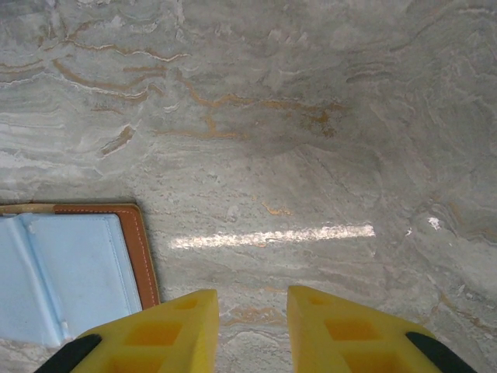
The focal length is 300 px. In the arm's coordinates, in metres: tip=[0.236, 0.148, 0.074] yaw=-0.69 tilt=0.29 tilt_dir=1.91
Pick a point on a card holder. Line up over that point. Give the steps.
Card holder: at (66, 266)
Going straight down, the gripper lands at: (283, 222)
Offset right in the picture ≈ -0.128 m
Offset up in the picture ≈ -0.035 m
Picture right, in the arm's axes = (cos(yaw), sin(yaw)) = (cos(-0.69), sin(-0.69)) = (0.771, -0.637)
Picture up, in the arm's axes = (-sin(yaw), cos(yaw)) = (0.637, 0.771)
Move = offset right × picture right + offset up × picture up = -0.128 × (0.771, -0.637) + (-0.035) × (0.637, 0.771) = (-0.121, 0.055) m
New position = tip + move = (0.236, 0.148) + (-0.121, 0.055) = (0.115, 0.203) m
Distance to move = √((-0.121)² + 0.055²) = 0.133 m
Lined up before moving (within 0.02 m)? 0.133 ≥ 0.02, so no
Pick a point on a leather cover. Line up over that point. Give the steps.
Leather cover: at (128, 213)
Going straight down, the gripper lands at: (283, 222)
Offset right in the picture ≈ -0.083 m
Offset up in the picture ≈ 0.002 m
Picture right, in the arm's axes = (cos(yaw), sin(yaw)) = (cos(-0.69), sin(-0.69)) = (0.771, -0.637)
Picture up, in the arm's axes = (-sin(yaw), cos(yaw)) = (0.637, 0.771)
Move = offset right × picture right + offset up × picture up = -0.083 × (0.771, -0.637) + 0.002 × (0.637, 0.771) = (-0.063, 0.054) m
New position = tip + move = (0.236, 0.148) + (-0.063, 0.054) = (0.173, 0.202) m
Distance to move = √((-0.063)² + 0.054²) = 0.083 m
Lined up before moving (within 0.02 m)? 0.083 ≥ 0.02, so no
